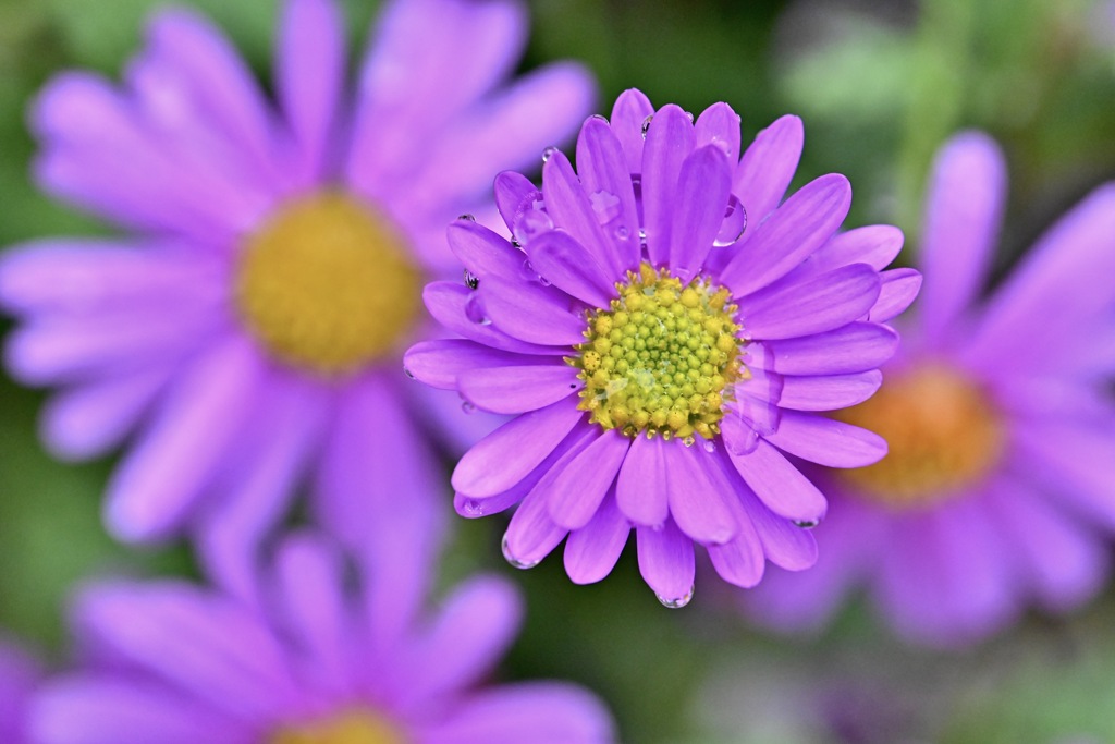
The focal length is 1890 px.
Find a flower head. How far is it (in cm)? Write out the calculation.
Location: (664, 344)
Opposite edges: (566, 568), (785, 118)
Size in pixels = sqrt((785 - 566)^2 + (568 - 118)^2) = 500 px
Real size: about 2.6 cm
Depth = focal length * real size / size in pixels = 1890 * 2.6 / 500 = 9.8 cm
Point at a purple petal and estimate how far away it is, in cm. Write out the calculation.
Location: (960, 228)
Opposite edges: (938, 339), (978, 134)
Size in pixels = sqrt((978 - 938)^2 + (339 - 134)^2) = 209 px
Real size: about 1.5 cm
Depth = focal length * real size / size in pixels = 1890 * 1.5 / 209 = 13.6 cm
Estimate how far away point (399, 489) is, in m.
0.164
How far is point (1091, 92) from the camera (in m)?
0.165
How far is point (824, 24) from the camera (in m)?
0.171
